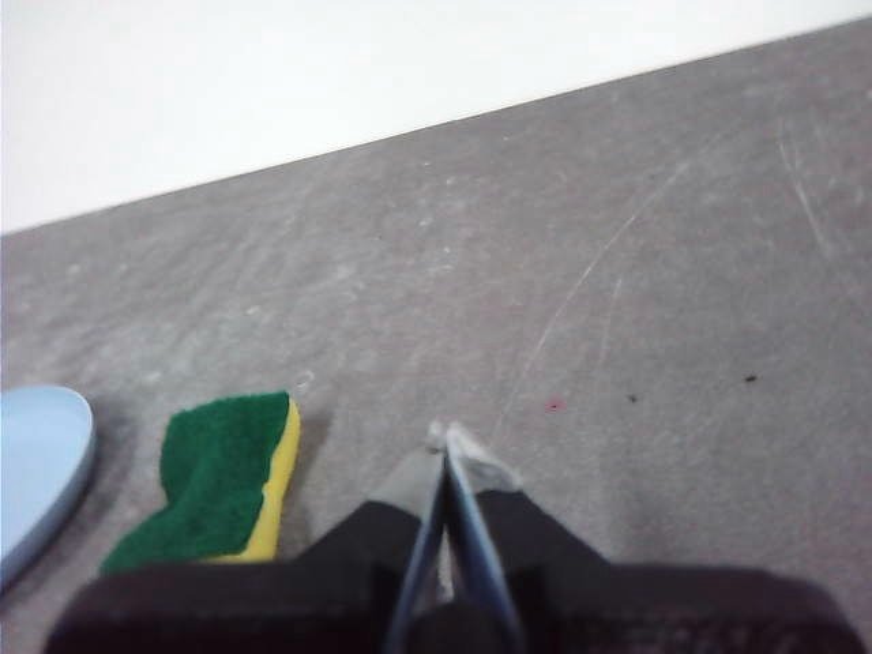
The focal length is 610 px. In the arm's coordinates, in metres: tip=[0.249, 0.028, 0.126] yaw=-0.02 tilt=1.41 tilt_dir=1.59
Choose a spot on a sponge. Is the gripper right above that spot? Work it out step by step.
Sponge: pixel (228, 455)
Where the gripper would land: below the image
Offset right in the image ≈ -0.125 m
Offset up in the image ≈ 0.117 m
Image right, in the arm's axes = (cos(yaw), sin(yaw)) = (cos(-0.02), sin(-0.02)) = (1.000, -0.020)
Image up, in the arm's axes = (-sin(yaw), cos(yaw)) = (0.020, 1.000)
Move = offset right × image right + offset up × image up = -0.125 × (1.000, -0.020) + 0.117 × (0.020, 1.000) = (-0.123, 0.120) m
Target = tip + move = (0.249, 0.028) + (-0.123, 0.120) = (0.126, 0.148) m
Distance to move = √((-0.123)² + 0.120²) = 0.172 m
Lined up (within 0.02 m)? 0.172 ≥ 0.02, so no
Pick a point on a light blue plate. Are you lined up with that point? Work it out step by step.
Light blue plate: pixel (47, 421)
Where the gripper would land: below the image
Offset right in the image ≈ -0.288 m
Offset up in the image ≈ 0.208 m
Image right, in the arm's axes = (cos(yaw), sin(yaw)) = (cos(-0.02), sin(-0.02)) = (1.000, -0.020)
Image up, in the arm's axes = (-sin(yaw), cos(yaw)) = (0.020, 1.000)
Move = offset right × image right + offset up × image up = -0.288 × (1.000, -0.020) + 0.208 × (0.020, 1.000) = (-0.284, 0.214) m
Target = tip + move = (0.249, 0.028) + (-0.284, 0.214) = (-0.035, 0.242) m
Distance to move = √((-0.284)² + 0.214²) = 0.356 m
Lined up (within 0.02 m)? 0.356 ≥ 0.02, so no
